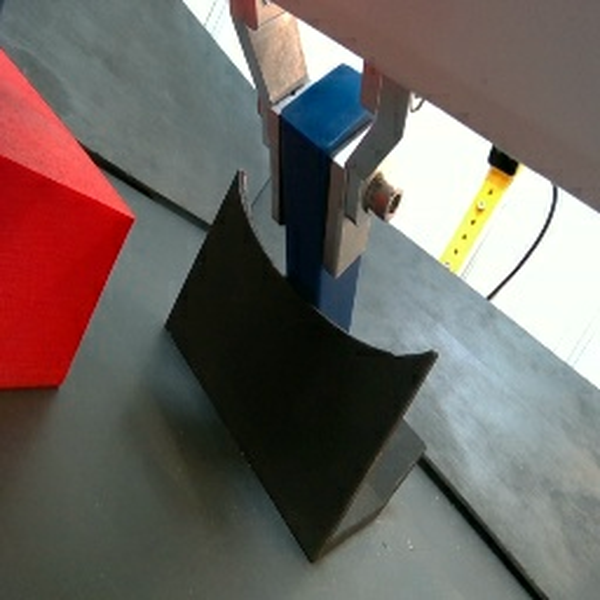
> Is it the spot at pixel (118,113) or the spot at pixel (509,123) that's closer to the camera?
The spot at pixel (509,123), it seems.
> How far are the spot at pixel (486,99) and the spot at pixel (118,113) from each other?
Roughly 38.0 cm.
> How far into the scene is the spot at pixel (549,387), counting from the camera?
Maybe 37.8 cm.
